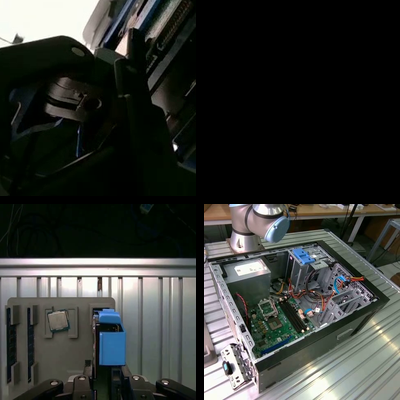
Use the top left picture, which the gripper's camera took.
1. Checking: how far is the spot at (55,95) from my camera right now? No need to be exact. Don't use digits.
Eleven centimetres.
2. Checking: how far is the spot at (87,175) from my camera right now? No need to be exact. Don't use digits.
Eight centimetres.
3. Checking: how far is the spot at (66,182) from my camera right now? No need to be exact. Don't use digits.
Seven centimetres.
